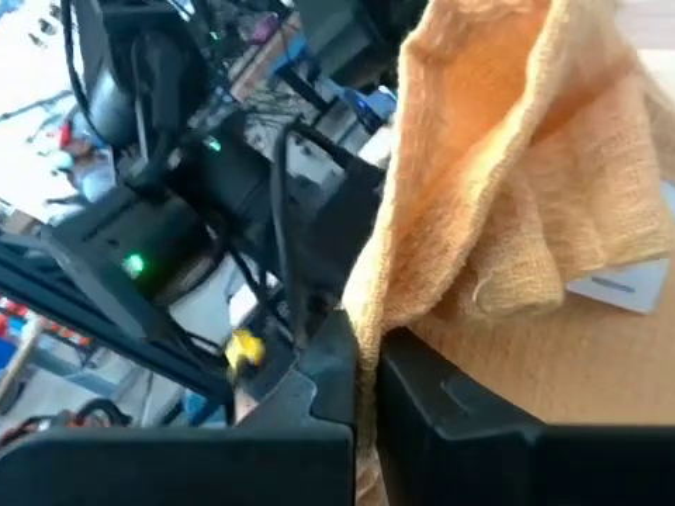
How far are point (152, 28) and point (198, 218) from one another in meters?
0.106

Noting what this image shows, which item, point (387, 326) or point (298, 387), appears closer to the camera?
point (298, 387)

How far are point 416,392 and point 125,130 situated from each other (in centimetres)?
25.2

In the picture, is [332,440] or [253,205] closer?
[332,440]

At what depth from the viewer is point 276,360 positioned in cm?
24.2

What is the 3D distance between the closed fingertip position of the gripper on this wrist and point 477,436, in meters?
0.063

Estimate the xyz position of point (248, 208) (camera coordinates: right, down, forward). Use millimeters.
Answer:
(-51, -25, 256)

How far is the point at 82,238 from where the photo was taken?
22.1cm

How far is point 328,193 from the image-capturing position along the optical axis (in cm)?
22.0

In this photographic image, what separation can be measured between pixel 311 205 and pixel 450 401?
0.556 ft

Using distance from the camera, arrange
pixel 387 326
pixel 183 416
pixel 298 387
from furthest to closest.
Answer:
pixel 183 416
pixel 387 326
pixel 298 387

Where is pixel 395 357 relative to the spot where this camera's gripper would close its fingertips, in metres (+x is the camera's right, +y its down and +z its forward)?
(0.004, -0.001, -0.032)

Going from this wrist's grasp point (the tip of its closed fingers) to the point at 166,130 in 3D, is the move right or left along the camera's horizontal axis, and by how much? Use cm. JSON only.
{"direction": "left", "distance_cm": 9.8}

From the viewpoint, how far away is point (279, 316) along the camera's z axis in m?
0.246

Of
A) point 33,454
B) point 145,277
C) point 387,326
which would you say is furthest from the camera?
point 145,277

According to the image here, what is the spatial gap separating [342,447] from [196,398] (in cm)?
48.8

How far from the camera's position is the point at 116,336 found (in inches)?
16.83

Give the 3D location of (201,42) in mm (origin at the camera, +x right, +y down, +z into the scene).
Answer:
(-78, -121, 258)

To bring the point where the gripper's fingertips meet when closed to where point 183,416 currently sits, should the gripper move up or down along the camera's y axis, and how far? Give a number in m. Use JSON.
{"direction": "down", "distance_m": 0.158}

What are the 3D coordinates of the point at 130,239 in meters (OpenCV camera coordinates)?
(-0.107, -0.007, 0.229)

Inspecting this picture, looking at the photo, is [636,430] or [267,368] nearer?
[636,430]

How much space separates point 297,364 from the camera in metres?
0.074

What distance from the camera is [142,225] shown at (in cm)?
23.5

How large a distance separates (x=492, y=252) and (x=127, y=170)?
219 mm

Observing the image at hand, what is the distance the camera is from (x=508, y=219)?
0.103 meters

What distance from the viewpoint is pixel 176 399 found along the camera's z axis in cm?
49.5

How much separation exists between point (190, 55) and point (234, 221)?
9.5 centimetres
